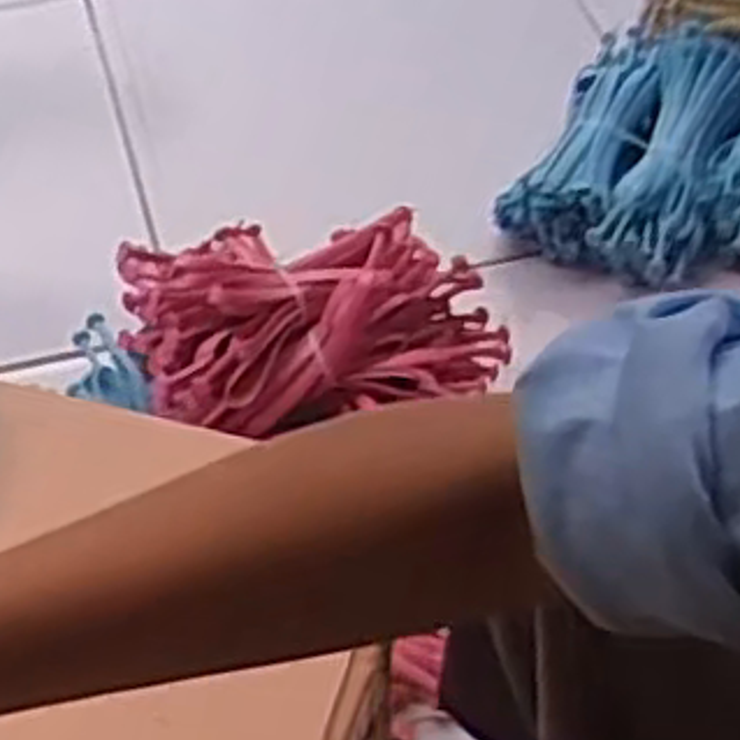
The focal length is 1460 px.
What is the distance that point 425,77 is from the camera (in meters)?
1.385

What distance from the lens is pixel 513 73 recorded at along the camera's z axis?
4.617 ft

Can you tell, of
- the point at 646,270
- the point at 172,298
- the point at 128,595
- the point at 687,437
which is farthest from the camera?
the point at 646,270

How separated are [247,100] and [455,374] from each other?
55.6cm

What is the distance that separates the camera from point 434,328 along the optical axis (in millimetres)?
896

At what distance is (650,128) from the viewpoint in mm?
1047

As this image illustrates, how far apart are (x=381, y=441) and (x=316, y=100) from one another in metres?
1.026

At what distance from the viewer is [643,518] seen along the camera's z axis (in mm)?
337

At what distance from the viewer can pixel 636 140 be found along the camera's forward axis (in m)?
1.033

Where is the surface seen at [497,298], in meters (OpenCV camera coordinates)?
(0.088, -0.050, 1.020)

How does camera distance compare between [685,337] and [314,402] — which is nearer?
[685,337]

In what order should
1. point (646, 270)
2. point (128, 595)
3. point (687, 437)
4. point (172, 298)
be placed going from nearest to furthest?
point (687, 437) < point (128, 595) < point (172, 298) < point (646, 270)

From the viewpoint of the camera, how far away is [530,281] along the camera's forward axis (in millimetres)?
1006

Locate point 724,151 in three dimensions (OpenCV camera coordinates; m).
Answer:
(0.240, -0.147, 1.010)

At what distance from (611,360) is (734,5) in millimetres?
814

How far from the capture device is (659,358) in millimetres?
345

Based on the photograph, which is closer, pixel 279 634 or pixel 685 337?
pixel 685 337

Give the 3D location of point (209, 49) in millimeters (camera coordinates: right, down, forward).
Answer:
(-142, -283, 1300)

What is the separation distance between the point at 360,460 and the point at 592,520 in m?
0.072

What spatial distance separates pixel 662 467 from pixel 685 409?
0.56 inches

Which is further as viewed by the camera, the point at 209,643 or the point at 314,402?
the point at 314,402

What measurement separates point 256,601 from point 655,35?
82.6 centimetres

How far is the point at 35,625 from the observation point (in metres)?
0.365
